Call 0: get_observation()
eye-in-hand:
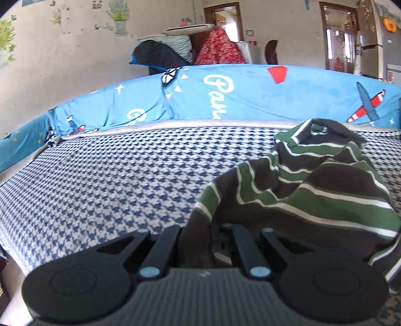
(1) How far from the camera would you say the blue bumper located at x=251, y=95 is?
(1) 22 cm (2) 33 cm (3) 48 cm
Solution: 3
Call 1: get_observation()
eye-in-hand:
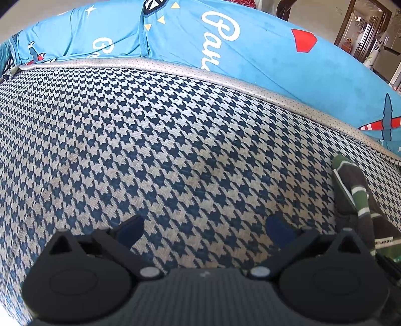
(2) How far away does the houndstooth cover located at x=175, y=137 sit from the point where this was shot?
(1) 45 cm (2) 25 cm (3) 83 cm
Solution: 2
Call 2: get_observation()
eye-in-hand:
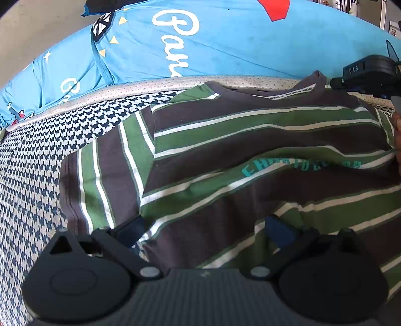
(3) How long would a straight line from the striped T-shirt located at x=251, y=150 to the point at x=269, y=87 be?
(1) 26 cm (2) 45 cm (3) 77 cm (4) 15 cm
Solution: 4
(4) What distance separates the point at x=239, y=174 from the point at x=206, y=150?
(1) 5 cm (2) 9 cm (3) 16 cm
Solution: 1
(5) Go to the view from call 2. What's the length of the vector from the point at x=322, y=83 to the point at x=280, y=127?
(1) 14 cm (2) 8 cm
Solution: 1
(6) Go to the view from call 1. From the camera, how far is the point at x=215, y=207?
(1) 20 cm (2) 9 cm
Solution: 1
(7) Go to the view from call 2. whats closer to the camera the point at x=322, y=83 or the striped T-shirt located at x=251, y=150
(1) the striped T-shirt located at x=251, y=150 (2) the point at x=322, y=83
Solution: 1
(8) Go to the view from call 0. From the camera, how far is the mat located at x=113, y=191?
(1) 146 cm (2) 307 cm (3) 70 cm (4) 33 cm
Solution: 4
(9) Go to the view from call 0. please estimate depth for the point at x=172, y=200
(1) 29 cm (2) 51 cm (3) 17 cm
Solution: 1
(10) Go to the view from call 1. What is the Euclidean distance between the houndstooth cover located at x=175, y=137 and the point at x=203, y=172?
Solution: 6 cm
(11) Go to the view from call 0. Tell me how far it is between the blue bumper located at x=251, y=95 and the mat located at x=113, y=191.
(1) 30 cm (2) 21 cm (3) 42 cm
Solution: 3
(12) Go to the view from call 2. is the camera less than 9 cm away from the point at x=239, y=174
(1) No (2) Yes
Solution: 1
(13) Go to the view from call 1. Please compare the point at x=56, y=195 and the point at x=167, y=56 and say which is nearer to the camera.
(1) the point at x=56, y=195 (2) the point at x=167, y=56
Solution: 1
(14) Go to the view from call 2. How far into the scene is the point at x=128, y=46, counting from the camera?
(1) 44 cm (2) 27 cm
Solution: 2
